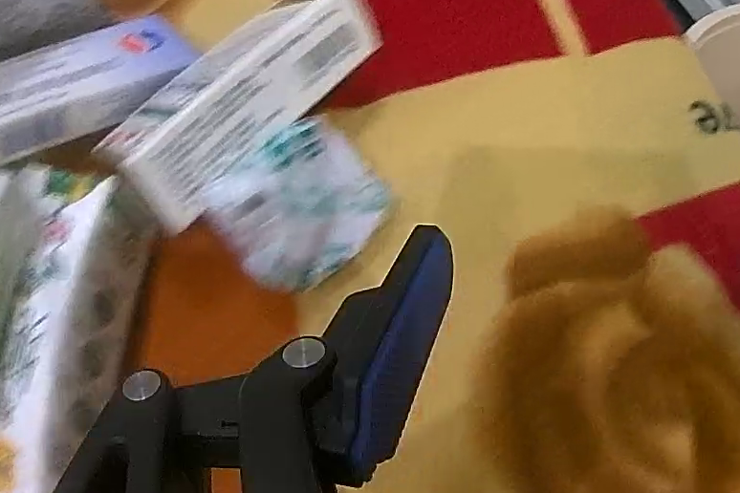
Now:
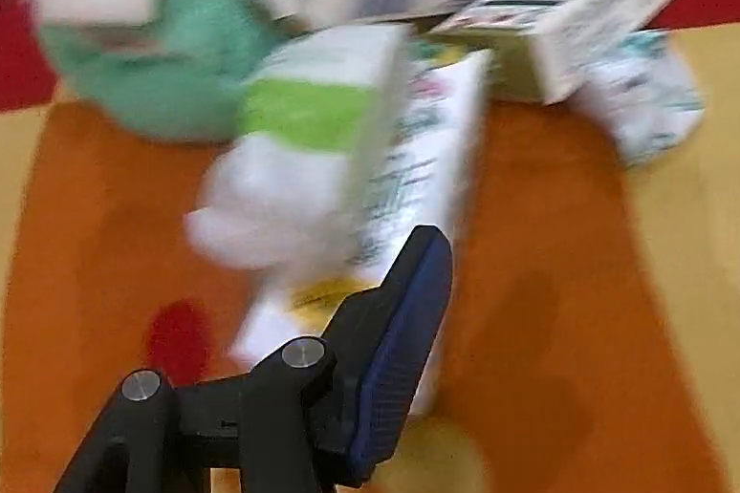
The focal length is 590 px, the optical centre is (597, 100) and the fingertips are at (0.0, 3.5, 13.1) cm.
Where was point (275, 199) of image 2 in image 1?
out of view
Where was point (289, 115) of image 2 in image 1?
out of view
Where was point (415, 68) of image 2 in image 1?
[50, 207]
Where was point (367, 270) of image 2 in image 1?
[8, 427]
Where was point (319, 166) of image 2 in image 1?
out of view
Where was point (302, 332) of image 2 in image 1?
out of view
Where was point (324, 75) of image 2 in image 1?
out of view
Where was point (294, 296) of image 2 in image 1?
out of view
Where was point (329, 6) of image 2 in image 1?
out of view
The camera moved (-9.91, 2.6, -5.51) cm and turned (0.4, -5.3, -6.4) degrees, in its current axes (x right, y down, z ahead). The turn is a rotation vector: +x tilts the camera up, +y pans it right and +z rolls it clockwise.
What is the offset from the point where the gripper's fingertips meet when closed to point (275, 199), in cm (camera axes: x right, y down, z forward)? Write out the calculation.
In image 1: out of view, so can't triangulate
Estimated depth ≈ 12.5 cm
Right of the camera ≈ -7.7 cm
Down from the camera ≈ 2.4 cm
Offset = (right, down, depth) - fingertips = (-7.7, 2.4, 12.5) - (0.0, 3.5, 13.1) = (-7.7, -1.1, -0.6) cm
Is that point where the fingertips would close? no
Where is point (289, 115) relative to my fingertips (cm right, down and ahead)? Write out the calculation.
In image 1: out of view, so can't triangulate
Estimated depth ≈ 14.3 cm
Right of the camera ≈ -8.3 cm
Down from the camera ≈ 0.4 cm
Offset = (right, down, depth) - fingertips = (-8.3, 0.4, 14.3) - (0.0, 3.5, 13.1) = (-8.3, -3.1, 1.2) cm
Is that point where the fingertips would close? no
